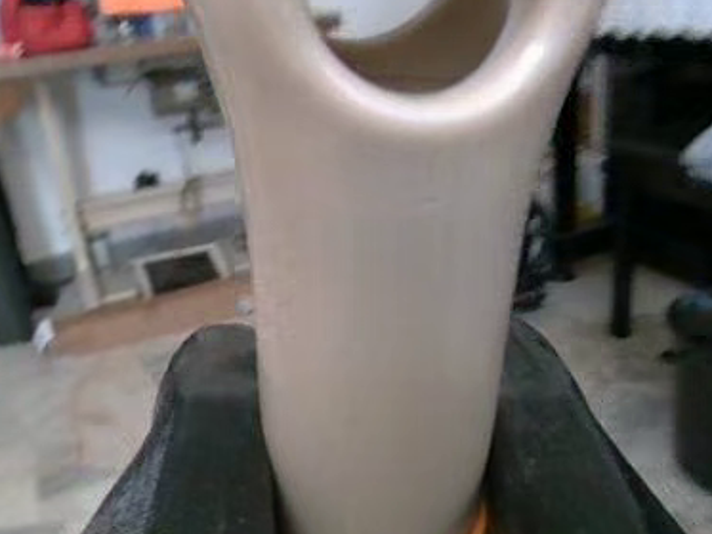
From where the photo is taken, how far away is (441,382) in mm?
61

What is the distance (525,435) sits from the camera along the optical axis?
2.89 inches

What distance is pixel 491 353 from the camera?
0.209ft

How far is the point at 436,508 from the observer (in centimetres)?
6.6

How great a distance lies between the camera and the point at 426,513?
6.6cm

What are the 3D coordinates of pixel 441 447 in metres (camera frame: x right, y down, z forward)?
(0.007, 0.015, 0.064)

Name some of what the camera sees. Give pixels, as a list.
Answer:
- beige broom handle [396, 254]

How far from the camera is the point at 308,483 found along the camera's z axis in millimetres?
64

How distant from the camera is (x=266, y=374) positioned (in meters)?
0.065

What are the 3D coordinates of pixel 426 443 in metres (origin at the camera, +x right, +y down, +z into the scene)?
(0.006, 0.014, 0.063)

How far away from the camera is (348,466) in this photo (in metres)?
0.063
